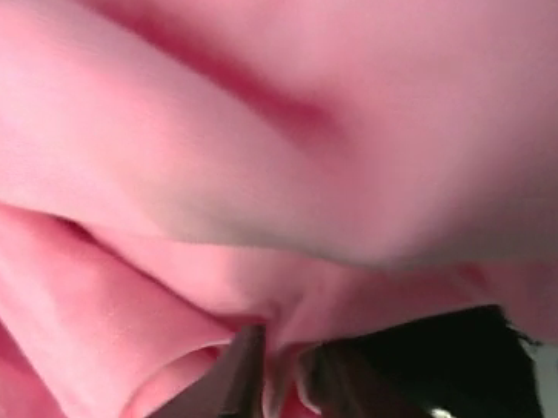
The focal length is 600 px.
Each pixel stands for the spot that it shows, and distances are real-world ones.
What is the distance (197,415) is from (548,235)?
0.059 metres

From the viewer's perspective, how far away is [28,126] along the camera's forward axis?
118 millimetres

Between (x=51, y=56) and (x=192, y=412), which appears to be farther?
(x=51, y=56)

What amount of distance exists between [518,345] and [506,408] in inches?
0.59

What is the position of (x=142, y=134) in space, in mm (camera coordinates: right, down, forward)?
(-24, -13, 106)

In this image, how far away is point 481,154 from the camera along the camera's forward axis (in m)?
0.085

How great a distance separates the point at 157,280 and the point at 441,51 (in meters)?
0.093

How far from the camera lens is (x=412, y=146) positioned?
0.302 feet

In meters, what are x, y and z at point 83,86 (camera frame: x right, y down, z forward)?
(-0.035, -0.022, 0.110)

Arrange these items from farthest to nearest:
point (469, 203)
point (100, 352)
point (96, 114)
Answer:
point (100, 352), point (96, 114), point (469, 203)

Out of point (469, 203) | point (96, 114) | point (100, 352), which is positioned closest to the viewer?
point (469, 203)

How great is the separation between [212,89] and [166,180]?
1.8cm

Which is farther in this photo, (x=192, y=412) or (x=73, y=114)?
(x=73, y=114)

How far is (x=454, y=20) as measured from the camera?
8.7cm

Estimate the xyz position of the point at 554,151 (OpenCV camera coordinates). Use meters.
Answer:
(0.037, -0.008, 0.081)

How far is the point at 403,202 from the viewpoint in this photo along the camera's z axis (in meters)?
0.093

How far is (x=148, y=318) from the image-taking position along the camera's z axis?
14.8 cm

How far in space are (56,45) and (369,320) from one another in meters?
0.080

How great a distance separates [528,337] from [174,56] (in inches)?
3.43

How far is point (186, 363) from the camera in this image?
0.472 feet

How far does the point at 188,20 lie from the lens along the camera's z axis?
118 millimetres

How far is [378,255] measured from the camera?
0.096 metres

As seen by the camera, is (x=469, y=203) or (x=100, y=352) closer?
(x=469, y=203)
